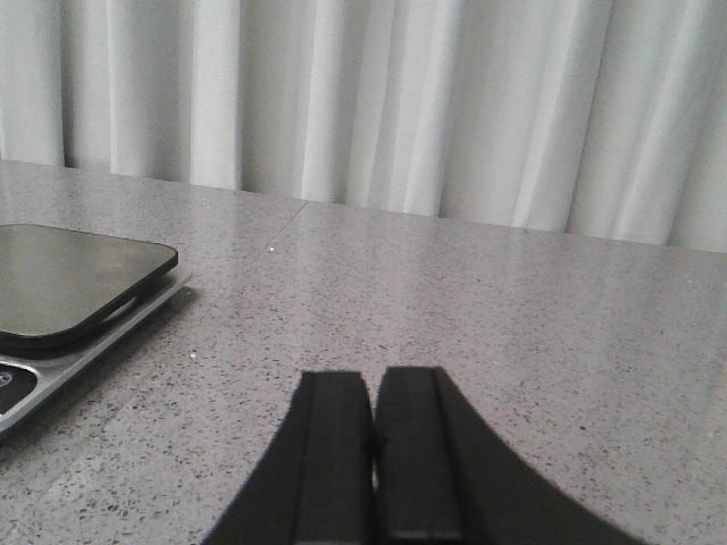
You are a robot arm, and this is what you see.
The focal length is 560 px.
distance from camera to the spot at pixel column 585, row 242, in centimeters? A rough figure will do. Roughly 69 centimeters from the viewpoint.
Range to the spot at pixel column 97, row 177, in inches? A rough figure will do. 28 inches from the camera.
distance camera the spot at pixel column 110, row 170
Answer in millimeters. 735 millimeters or so.
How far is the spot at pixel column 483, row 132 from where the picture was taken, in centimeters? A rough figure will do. The camera is 72 centimeters from the spot at pixel column 483, row 132.
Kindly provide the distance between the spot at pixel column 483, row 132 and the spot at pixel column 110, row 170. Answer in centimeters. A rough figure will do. Around 49 centimeters, point to point.
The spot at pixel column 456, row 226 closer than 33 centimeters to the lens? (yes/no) no
